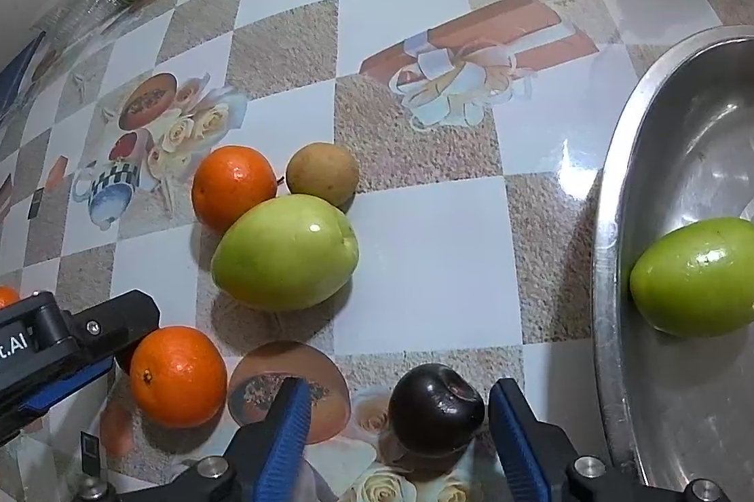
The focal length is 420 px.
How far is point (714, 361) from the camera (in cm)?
11.5
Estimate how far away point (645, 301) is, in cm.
10.5
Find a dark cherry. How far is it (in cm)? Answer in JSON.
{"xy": [437, 413], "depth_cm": 11.4}
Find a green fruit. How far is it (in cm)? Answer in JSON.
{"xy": [708, 278], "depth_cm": 9.4}
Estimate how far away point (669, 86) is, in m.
0.108
